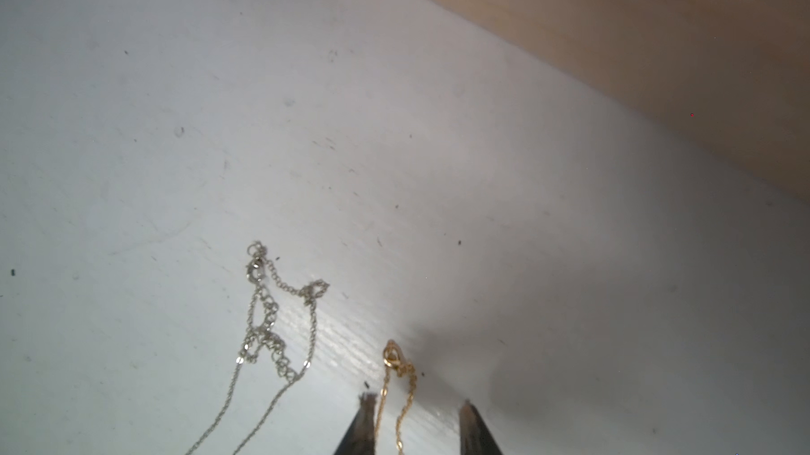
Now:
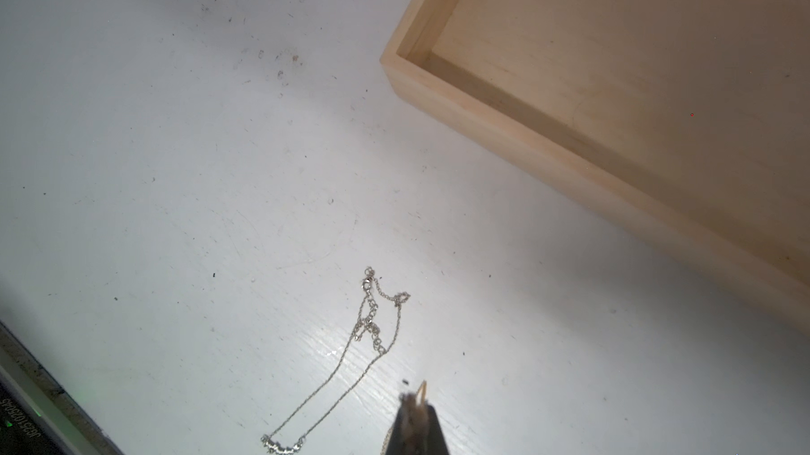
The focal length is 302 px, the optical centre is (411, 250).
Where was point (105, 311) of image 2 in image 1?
out of view
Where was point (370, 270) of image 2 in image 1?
[258, 247]
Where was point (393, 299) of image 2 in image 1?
[301, 293]
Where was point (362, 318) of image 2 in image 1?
[255, 327]
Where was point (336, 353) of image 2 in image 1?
[222, 383]
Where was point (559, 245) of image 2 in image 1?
[578, 179]
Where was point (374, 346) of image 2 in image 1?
[279, 370]
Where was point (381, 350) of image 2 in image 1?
[290, 376]
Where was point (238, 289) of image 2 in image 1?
[55, 292]
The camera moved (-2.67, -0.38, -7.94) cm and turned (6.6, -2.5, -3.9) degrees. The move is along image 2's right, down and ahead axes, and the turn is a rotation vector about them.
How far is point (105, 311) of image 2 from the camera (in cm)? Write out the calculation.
Match in image 1: out of view, so can't triangulate
Depth ≈ 23.5 cm
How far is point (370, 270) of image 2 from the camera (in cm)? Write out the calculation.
Match in image 1: (258, 247)
Lens distortion: small
With the camera's turn undone = (258, 247) rotated by (-6.6, 2.5, 3.9) degrees = (273, 272)
Disparity in x = 273 − 370 = -97 px
Pixels from centre = 273 − 411 = -138 px
Depth = (focal length × move right − pixels from centre × move ahead) / disparity = (302 × (-2.67) − (-138) × (-7.94)) / (-97) = (-806.34 − 1095.72) / (-97) = -1902.06 / (-97) = 19.6 cm
